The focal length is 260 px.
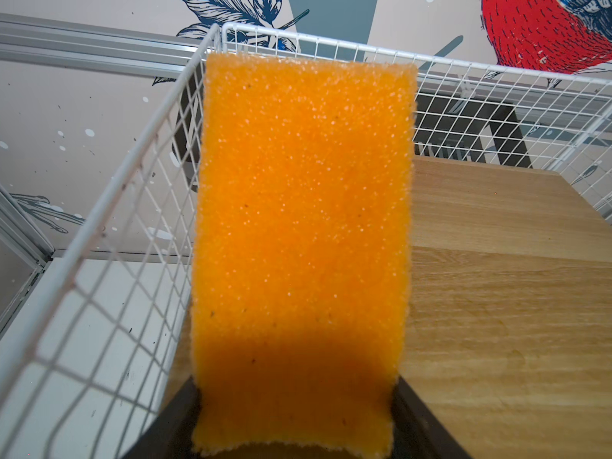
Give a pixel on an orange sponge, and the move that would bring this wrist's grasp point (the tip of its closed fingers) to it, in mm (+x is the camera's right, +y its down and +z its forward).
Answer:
[302,238], offset (5, -47, -24)

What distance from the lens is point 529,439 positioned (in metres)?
0.11

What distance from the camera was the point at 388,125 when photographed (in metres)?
0.07

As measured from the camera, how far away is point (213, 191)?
0.07 m

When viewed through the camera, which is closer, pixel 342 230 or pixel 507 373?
pixel 342 230

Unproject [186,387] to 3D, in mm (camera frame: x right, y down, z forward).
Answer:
(-35, 44, 76)

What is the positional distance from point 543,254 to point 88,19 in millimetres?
498

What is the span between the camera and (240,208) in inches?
2.76

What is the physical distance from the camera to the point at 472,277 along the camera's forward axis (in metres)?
0.15

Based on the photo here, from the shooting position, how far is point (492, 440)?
10.5 cm

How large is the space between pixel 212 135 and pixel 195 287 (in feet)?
0.13

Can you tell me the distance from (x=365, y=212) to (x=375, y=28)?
13.90 inches

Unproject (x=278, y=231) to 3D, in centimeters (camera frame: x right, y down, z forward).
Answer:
(-0.8, 0.0, 7.1)

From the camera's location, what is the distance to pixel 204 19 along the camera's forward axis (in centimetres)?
30.5

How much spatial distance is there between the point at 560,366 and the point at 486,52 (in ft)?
1.26

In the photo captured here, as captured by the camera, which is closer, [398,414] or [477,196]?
[398,414]

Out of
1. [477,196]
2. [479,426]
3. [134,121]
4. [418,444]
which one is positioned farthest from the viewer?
[134,121]

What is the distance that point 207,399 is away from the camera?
0.217 feet
